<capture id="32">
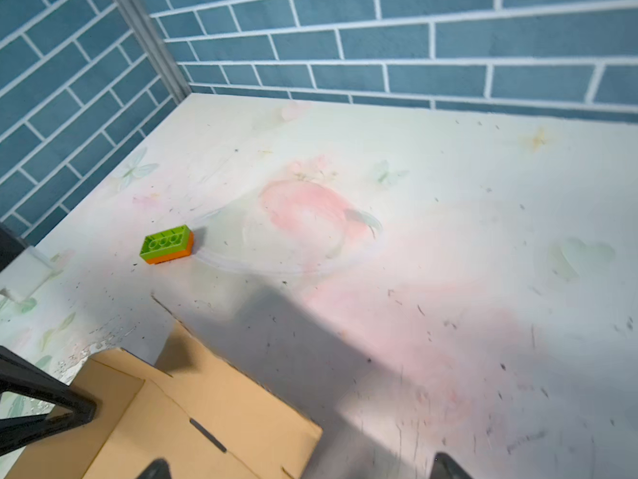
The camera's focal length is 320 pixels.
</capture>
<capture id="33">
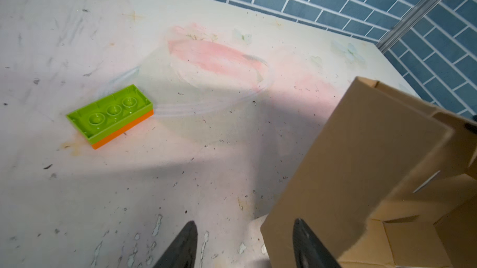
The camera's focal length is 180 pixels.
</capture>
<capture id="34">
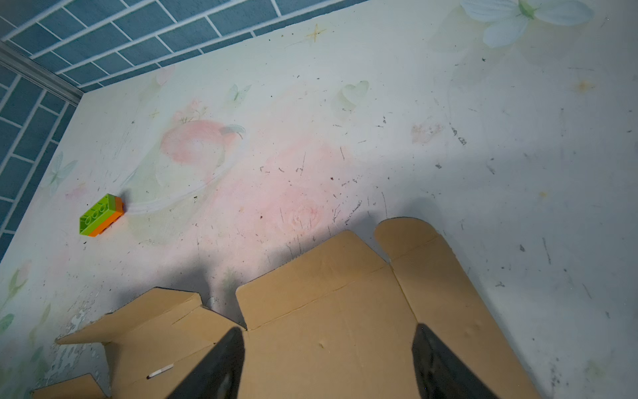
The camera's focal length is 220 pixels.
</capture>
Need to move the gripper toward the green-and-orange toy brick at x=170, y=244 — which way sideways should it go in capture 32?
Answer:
Left
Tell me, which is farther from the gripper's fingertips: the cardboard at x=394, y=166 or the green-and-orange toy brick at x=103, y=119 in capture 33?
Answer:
The green-and-orange toy brick
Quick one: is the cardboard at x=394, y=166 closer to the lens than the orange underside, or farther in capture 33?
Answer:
Closer
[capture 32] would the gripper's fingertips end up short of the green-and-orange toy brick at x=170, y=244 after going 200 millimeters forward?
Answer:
Yes
